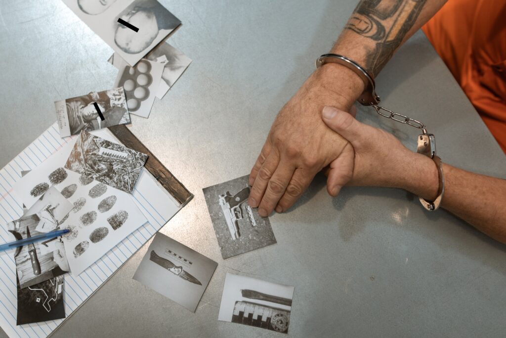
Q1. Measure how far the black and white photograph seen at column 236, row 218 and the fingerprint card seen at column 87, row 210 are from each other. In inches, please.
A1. 7.4 in.

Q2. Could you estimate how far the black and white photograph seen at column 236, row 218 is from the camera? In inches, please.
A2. 18.4 in.

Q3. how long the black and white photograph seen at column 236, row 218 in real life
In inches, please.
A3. 3.6 in.

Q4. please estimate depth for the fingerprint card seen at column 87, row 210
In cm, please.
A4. 46.8 cm.

